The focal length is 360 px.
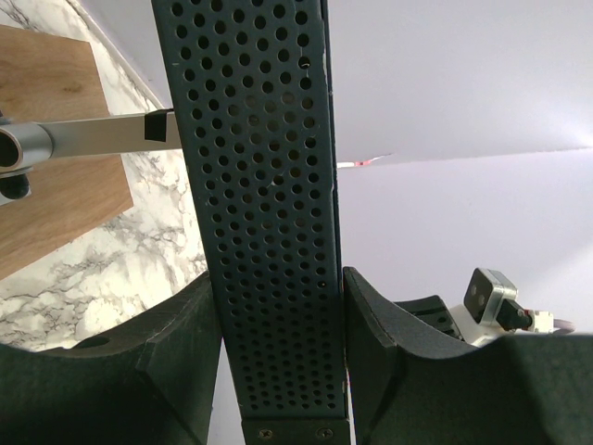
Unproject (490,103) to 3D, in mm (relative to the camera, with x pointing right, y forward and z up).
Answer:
(377, 710, 244)

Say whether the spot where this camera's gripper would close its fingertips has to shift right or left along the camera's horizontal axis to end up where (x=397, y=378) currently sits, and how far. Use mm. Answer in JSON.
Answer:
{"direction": "right", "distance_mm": 23}

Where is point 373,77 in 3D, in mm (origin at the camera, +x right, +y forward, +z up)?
(134, 654, 270)

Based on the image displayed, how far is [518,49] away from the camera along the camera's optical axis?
0.57 metres

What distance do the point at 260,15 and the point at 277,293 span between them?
0.266 feet

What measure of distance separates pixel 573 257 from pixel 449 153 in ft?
1.17

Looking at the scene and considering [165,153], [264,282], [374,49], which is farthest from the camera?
[165,153]

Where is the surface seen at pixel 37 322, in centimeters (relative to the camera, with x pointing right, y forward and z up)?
(-27.3, 37.4, -9.9)

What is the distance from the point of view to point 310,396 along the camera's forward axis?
0.14 m

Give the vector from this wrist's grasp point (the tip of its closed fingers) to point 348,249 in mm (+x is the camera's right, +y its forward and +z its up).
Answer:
(126, 734, -36)

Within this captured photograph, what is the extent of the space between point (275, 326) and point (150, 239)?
0.53 m

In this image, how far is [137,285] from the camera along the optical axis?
0.56 m

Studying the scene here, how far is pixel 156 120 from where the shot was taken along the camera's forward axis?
29.2 cm

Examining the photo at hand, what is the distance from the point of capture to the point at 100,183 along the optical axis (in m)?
0.47

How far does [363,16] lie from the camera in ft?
1.72

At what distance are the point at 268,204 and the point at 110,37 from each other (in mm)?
565

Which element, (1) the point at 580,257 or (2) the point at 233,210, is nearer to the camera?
(2) the point at 233,210

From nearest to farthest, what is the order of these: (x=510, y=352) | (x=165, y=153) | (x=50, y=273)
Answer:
(x=510, y=352), (x=50, y=273), (x=165, y=153)

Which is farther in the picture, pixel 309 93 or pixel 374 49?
pixel 374 49

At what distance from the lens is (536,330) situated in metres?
0.31

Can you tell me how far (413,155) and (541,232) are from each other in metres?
0.34

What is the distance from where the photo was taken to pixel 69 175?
41.3cm

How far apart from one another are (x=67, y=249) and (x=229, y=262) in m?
0.39

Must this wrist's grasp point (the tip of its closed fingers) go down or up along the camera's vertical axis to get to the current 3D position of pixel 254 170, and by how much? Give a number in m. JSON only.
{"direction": "up", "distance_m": 0.035}

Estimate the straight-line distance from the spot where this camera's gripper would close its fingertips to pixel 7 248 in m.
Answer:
0.32

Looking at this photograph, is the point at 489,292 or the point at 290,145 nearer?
the point at 290,145

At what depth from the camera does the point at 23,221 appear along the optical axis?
0.35m
